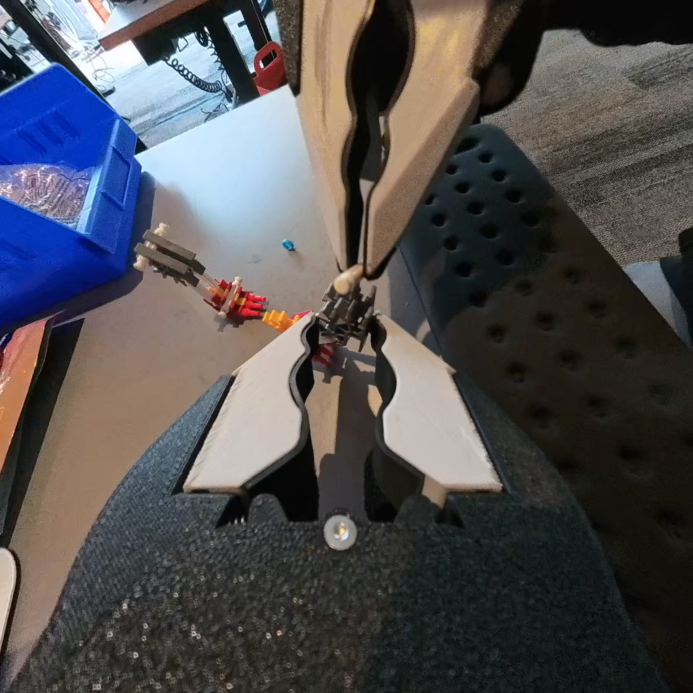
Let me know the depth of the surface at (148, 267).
Around 0.286 m
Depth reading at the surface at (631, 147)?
Around 1.037 m
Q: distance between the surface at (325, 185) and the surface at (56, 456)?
Around 0.278 m
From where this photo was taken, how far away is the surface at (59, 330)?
Around 0.283 m
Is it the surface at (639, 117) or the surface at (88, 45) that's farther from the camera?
The surface at (88, 45)
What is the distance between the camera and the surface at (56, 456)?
Around 0.220 m
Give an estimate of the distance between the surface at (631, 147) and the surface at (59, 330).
Around 1.651 m
